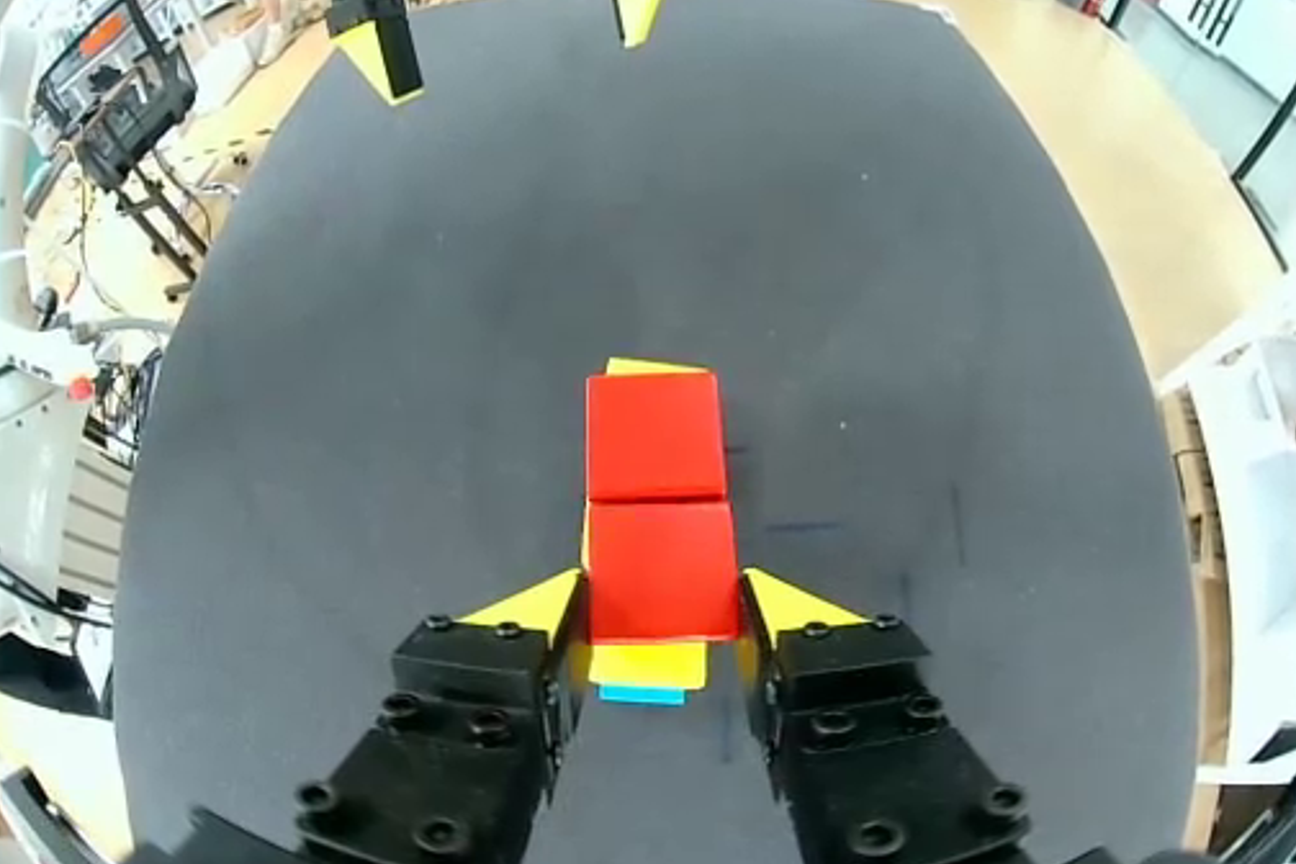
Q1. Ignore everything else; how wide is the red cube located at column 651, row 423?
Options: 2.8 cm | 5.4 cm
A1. 2.8 cm

